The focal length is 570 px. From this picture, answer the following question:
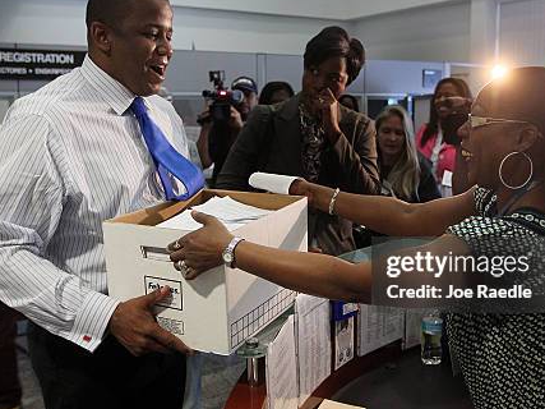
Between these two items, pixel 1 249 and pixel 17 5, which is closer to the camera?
pixel 1 249

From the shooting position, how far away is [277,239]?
1137 millimetres

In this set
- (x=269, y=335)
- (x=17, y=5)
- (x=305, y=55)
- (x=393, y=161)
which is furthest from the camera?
(x=17, y=5)

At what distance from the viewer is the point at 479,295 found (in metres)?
0.94

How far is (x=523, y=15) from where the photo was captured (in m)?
5.99

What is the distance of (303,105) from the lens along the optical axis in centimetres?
189

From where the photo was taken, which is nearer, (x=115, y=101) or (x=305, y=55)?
(x=115, y=101)

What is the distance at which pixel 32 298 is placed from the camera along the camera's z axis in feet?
3.79

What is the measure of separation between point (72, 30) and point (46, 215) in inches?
224

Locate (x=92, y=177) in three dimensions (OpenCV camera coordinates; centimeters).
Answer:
(-38, -6, 122)

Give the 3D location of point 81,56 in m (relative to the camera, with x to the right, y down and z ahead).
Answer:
(-1.39, -1.08, 4.18)

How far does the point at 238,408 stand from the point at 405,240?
598 mm

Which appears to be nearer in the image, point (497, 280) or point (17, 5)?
point (497, 280)

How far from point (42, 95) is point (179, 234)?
1.69 ft

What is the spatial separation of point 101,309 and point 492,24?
627 cm

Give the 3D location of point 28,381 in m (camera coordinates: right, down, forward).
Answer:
(-1.33, 0.96, 3.19)

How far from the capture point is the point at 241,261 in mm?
977

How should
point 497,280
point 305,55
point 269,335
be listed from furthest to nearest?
point 305,55, point 269,335, point 497,280

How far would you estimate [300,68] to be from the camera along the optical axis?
209 inches

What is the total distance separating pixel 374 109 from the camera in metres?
5.90

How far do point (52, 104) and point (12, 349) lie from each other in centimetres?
196

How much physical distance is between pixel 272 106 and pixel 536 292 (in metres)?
1.23

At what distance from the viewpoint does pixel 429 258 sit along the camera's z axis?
3.13ft
